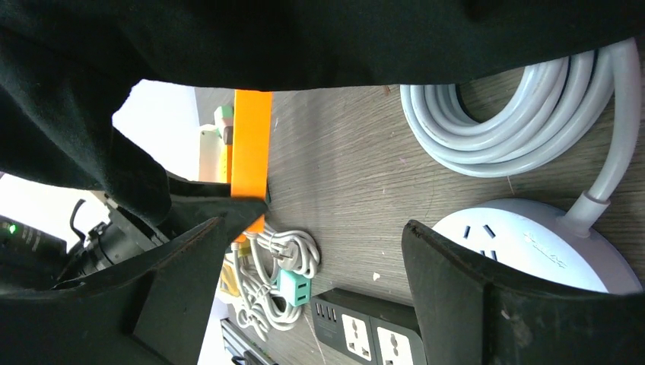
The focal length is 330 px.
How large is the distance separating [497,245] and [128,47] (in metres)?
0.181

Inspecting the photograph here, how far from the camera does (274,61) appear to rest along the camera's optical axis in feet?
0.405

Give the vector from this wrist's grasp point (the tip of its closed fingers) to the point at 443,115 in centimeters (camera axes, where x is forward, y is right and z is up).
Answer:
(3.1, 7.2, 5.7)

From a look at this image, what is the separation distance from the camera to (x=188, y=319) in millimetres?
107

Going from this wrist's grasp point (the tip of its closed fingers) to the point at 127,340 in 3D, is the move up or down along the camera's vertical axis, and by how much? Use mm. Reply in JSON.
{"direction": "down", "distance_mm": 17}

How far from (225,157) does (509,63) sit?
48.1 centimetres

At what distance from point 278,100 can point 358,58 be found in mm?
308

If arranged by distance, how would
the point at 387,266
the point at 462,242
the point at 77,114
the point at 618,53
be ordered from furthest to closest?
the point at 387,266, the point at 462,242, the point at 618,53, the point at 77,114

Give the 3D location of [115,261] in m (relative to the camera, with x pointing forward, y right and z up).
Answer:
(0.280, -0.174, -0.064)

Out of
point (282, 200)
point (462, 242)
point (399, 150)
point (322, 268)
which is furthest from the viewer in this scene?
point (282, 200)

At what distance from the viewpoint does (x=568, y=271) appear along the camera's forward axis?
0.142 meters

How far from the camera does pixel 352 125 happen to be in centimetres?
30.4

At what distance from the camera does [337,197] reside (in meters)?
0.338

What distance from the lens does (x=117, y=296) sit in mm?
70

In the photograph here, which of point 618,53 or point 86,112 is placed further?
point 618,53

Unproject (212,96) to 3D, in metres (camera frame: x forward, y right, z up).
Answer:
(0.684, -0.221, 0.187)

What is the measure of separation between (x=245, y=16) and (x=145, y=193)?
0.077m

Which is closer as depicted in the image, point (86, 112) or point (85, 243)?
point (86, 112)

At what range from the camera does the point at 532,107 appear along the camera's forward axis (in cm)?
13.5

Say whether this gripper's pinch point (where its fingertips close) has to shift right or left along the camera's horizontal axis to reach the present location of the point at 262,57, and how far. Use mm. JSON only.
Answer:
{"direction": "left", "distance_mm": 18}

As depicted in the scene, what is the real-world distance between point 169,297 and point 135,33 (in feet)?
0.261

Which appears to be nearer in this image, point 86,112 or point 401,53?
point 86,112

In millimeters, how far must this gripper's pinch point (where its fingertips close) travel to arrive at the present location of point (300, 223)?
270

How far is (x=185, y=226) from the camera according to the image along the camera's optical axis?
27.5 cm

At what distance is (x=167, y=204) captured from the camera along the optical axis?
0.145m

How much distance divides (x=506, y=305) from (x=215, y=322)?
934mm

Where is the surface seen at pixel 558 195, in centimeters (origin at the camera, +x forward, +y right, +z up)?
(16.7, 12.3, -0.4)
